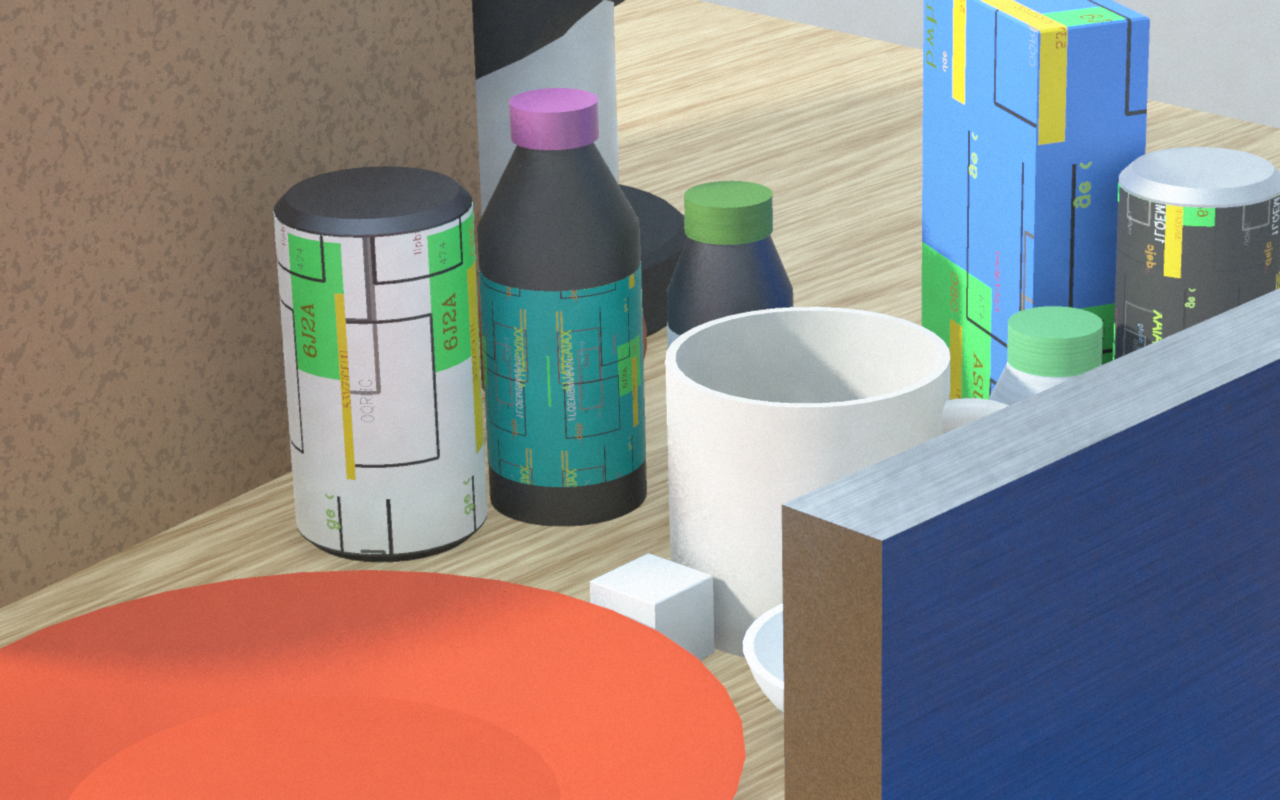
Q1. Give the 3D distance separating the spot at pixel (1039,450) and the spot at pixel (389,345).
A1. 56.2 cm

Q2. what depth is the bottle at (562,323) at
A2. 106.0 cm

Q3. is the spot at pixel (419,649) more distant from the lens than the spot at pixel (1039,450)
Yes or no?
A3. yes

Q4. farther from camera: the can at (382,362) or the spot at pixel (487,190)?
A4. the spot at pixel (487,190)

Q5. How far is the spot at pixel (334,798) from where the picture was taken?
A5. 90.2 cm

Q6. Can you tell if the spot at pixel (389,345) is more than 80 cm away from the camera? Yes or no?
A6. yes

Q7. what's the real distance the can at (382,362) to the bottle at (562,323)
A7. 6.6 cm

